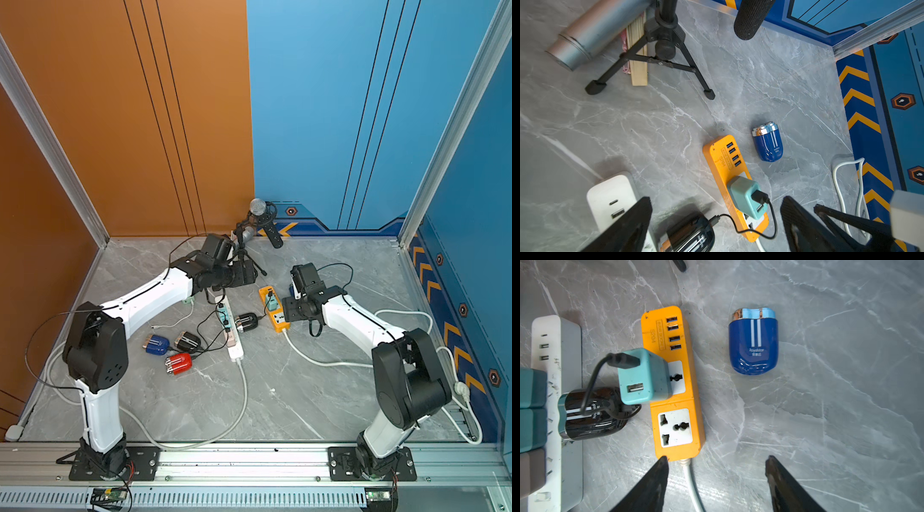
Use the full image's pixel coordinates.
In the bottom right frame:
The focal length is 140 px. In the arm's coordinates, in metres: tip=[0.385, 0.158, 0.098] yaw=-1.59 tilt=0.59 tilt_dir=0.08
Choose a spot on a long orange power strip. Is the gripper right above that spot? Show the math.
Long orange power strip: at (672, 403)
Where the gripper would land: (722, 435)
Offset right in the image ≈ -0.053 m
Offset up in the image ≈ 0.037 m
Image right, in the arm's axes = (cos(yaw), sin(yaw)) = (cos(-1.59), sin(-1.59)) = (-0.019, -1.000)
Image up, in the arm's axes = (-sin(yaw), cos(yaw)) = (1.000, -0.019)
Move = offset right · image right + offset up · image up = -0.053 · (-0.019, -1.000) + 0.037 · (1.000, -0.019) = (0.038, 0.052) m
New position = tip + move = (0.385, 0.158) + (0.038, 0.052) = (0.423, 0.210) m
Distance to move = √(0.038² + 0.052²) = 0.064 m
Lined up (within 0.02 m)? 0.064 ≥ 0.02, so no
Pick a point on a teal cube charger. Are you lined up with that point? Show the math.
Teal cube charger: at (642, 378)
Where the gripper would land: (722, 435)
Offset right in the image ≈ -0.059 m
Offset up in the image ≈ 0.055 m
Image right, in the arm's axes = (cos(yaw), sin(yaw)) = (cos(-1.59), sin(-1.59)) = (-0.019, -1.000)
Image up, in the arm's axes = (-sin(yaw), cos(yaw)) = (1.000, -0.019)
Move = offset right · image right + offset up · image up = -0.059 · (-0.019, -1.000) + 0.055 · (1.000, -0.019) = (0.056, 0.058) m
New position = tip + move = (0.385, 0.158) + (0.056, 0.058) = (0.441, 0.216) m
Distance to move = √(0.056² + 0.058²) = 0.081 m
Lined up (within 0.02 m)? 0.081 ≥ 0.02, so no
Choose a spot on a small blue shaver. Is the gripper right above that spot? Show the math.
Small blue shaver: at (754, 347)
Where the gripper would land: (722, 435)
Offset right in the image ≈ 0.035 m
Offset up in the image ≈ 0.094 m
Image right, in the arm's axes = (cos(yaw), sin(yaw)) = (cos(-1.59), sin(-1.59)) = (-0.019, -1.000)
Image up, in the arm's axes = (-sin(yaw), cos(yaw)) = (1.000, -0.019)
Move = offset right · image right + offset up · image up = 0.035 · (-0.019, -1.000) + 0.094 · (1.000, -0.019) = (0.093, -0.037) m
New position = tip + move = (0.385, 0.158) + (0.093, -0.037) = (0.478, 0.121) m
Distance to move = √(0.093² + (-0.037)²) = 0.100 m
Lined up (within 0.02 m)? 0.100 ≥ 0.02, so no
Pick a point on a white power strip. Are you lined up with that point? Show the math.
White power strip: at (555, 365)
Where the gripper would land: (722, 435)
Offset right in the image ≈ -0.203 m
Offset up in the image ≈ 0.078 m
Image right, in the arm's axes = (cos(yaw), sin(yaw)) = (cos(-1.59), sin(-1.59)) = (-0.019, -1.000)
Image up, in the arm's axes = (-sin(yaw), cos(yaw)) = (1.000, -0.019)
Move = offset right · image right + offset up · image up = -0.203 · (-0.019, -1.000) + 0.078 · (1.000, -0.019) = (0.082, 0.202) m
New position = tip + move = (0.385, 0.158) + (0.082, 0.202) = (0.467, 0.360) m
Distance to move = √(0.082² + 0.202²) = 0.218 m
Lined up (within 0.02 m)? 0.218 ≥ 0.02, so no
